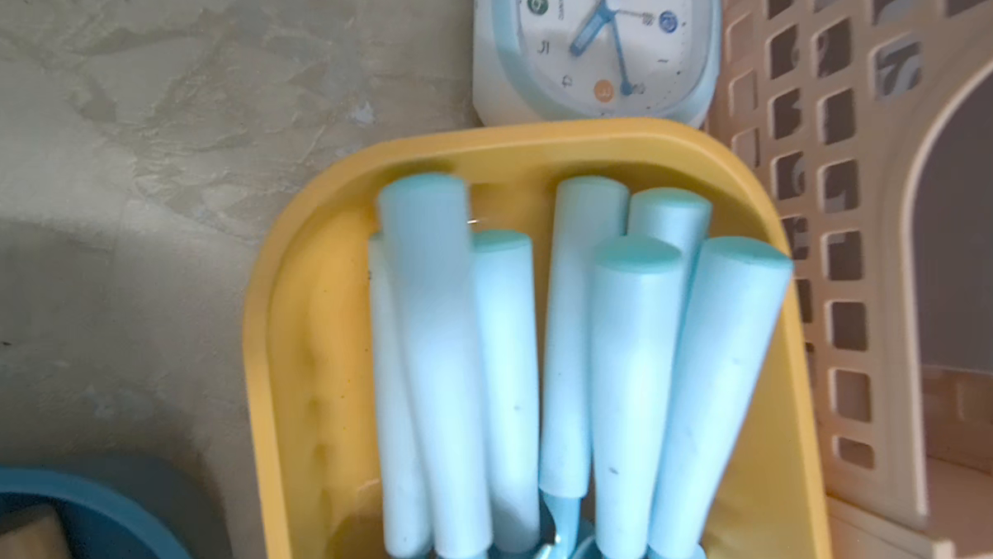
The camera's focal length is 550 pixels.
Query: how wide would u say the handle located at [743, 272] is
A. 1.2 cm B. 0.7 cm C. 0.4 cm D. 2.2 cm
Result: D. 2.2 cm
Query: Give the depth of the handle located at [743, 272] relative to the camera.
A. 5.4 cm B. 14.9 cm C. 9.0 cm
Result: B. 14.9 cm
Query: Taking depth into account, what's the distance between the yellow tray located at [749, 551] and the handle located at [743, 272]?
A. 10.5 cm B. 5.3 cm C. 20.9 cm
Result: A. 10.5 cm
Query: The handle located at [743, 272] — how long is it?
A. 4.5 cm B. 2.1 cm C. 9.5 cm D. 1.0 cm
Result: C. 9.5 cm
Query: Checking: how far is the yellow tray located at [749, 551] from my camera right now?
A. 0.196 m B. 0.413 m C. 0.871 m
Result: A. 0.196 m
